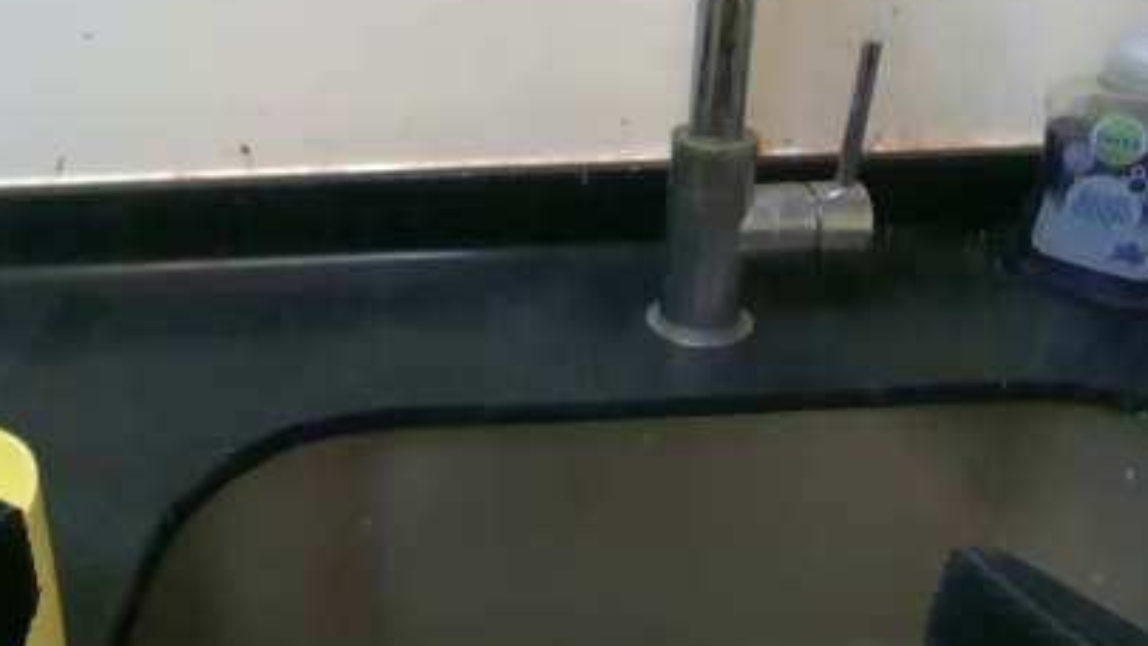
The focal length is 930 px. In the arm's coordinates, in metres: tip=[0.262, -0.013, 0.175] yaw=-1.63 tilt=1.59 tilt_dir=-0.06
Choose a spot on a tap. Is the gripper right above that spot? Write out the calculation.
Tap: at (729, 15)
Spot straight below the gripper: below the picture
Gap right in the picture ≈ 0.088 m
Gap up in the picture ≈ 0.287 m
Picture right, in the arm's axes = (cos(yaw), sin(yaw)) = (cos(-1.63), sin(-1.63)) = (-0.059, -0.998)
Picture up, in the arm's axes = (-sin(yaw), cos(yaw)) = (0.998, -0.059)
Move = gap right * picture right + gap up * picture up = 0.088 * (-0.059, -0.998) + 0.287 * (0.998, -0.059) = (0.281, -0.105) m
Target = tip + move = (0.262, -0.013) + (0.281, -0.105) = (0.543, -0.118) m
Length of the move = sqrt(0.281^2 + (-0.105)^2) = 0.300 m
Lined up (within 0.02 m)? 0.300 >= 0.02, so no
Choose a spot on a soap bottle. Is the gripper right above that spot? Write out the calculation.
Soap bottle: at (1135, 157)
Spot straight below the gripper: below the picture
Gap right in the picture ≈ 0.269 m
Gap up in the picture ≈ 0.302 m
Picture right, in the arm's axes = (cos(yaw), sin(yaw)) = (cos(-1.63), sin(-1.63)) = (-0.059, -0.998)
Picture up, in the arm's axes = (-sin(yaw), cos(yaw)) = (0.998, -0.059)
Move = gap right * picture right + gap up * picture up = 0.269 * (-0.059, -0.998) + 0.302 * (0.998, -0.059) = (0.286, -0.286) m
Target = tip + move = (0.262, -0.013) + (0.286, -0.286) = (0.548, -0.299) m
Length of the move = sqrt(0.286^2 + (-0.286)^2) = 0.404 m
Lined up (within 0.02 m)? 0.404 >= 0.02, so no
